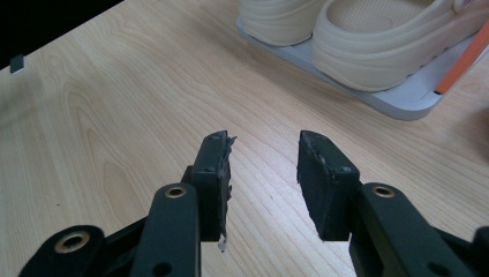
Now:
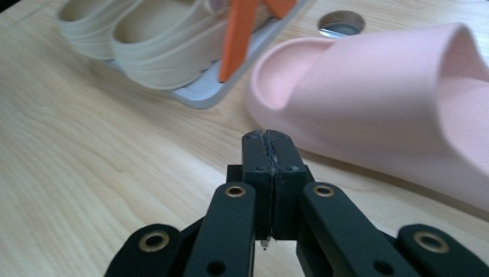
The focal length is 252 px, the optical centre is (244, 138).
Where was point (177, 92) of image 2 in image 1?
[377, 96]
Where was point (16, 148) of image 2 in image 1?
[179, 123]
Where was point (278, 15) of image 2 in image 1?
out of view
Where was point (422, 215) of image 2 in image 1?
out of view
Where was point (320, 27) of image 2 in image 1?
out of view
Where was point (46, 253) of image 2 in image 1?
[230, 248]
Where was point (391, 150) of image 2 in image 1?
out of view
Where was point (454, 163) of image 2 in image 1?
out of view
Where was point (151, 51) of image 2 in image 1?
[381, 44]
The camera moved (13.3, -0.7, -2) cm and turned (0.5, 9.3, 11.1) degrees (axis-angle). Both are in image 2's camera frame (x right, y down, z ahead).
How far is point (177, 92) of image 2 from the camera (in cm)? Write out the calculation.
Same point in image 1: (377, 96)
Lens distortion: small
With the camera's turn undone = (377, 96) rotated by (-0.5, -9.3, -11.1) degrees = (319, 82)
Disparity in x = 319 - 177 = 142 px
Pixels from centre = 319 - 244 = 75 px
Depth = (focal length * move right - pixels from centre * move ahead) / disparity = (252 * 13.3 - 75 * (-2)) / 142 = (3351.6 - (-150)) / 142 = 3501.6 / 142 = 24.7 cm
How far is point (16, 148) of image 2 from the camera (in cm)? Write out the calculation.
Same point in image 1: (179, 123)
Lens distortion: small
With the camera's turn undone = (179, 123) rotated by (-0.5, -9.3, -11.1) degrees = (132, 142)
Disparity in x = 132 - 16 = 116 px
Pixels from centre = 132 - 244 = -112 px
Depth = (focal length * move right - pixels from centre * move ahead) / disparity = (252 * 13.3 - (-112) * (-2)) / 116 = (3351.6 - 224) / 116 = 3127.6 / 116 = 27.0 cm
